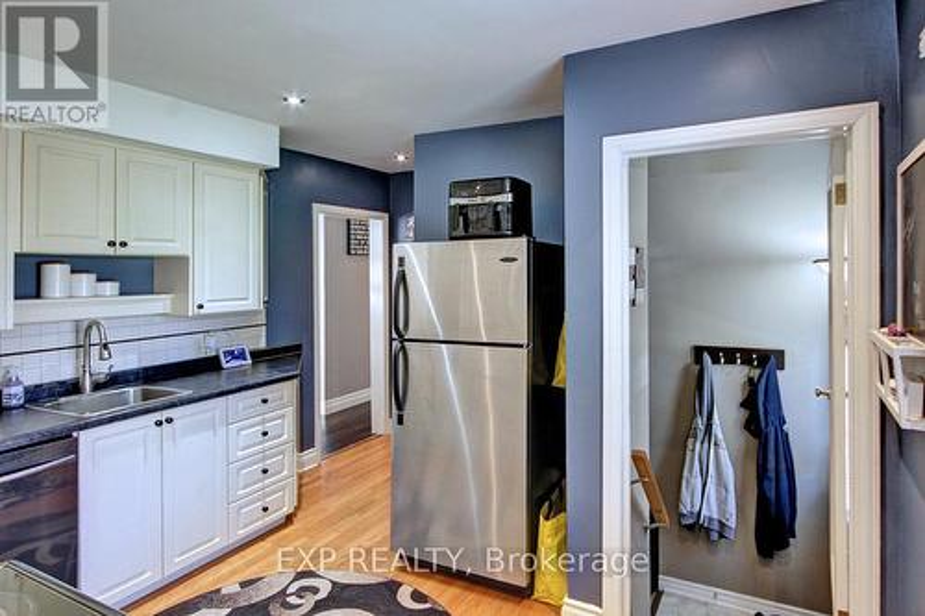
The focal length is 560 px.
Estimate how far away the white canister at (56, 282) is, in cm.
267.2
